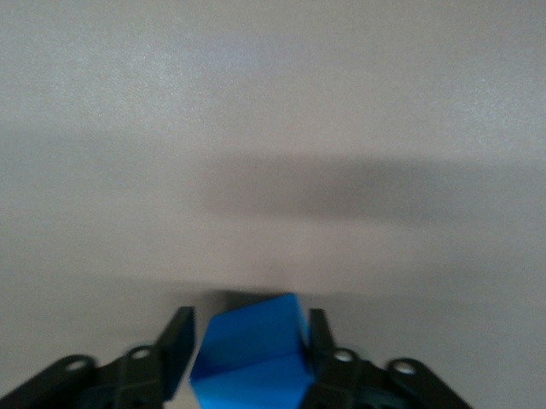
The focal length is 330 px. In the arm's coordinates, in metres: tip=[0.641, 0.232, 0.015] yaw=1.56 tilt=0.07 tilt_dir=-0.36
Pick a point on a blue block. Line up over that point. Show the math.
Blue block: pixel (249, 359)
Spot straight below the gripper: (253, 325)
Error right in the image: about 0.001 m
Error up in the image: about 0.003 m
Image right, in the arm's axes = (cos(yaw), sin(yaw)) = (cos(1.56), sin(1.56)) = (0.011, 1.000)
Image up, in the arm's axes = (-sin(yaw), cos(yaw)) = (-1.000, 0.011)
Move = error right * image right + error up * image up = 0.001 * (0.011, 1.000) + 0.003 * (-1.000, 0.011) = (-0.003, 0.001) m
New position = tip + move = (0.641, 0.232) + (-0.003, 0.001) = (0.638, 0.233) m
Distance to move = sqrt((-0.003)^2 + 0.001^2) = 0.003 m
Lined up before the move (within 0.02 m)? 0.003 < 0.02, so yes
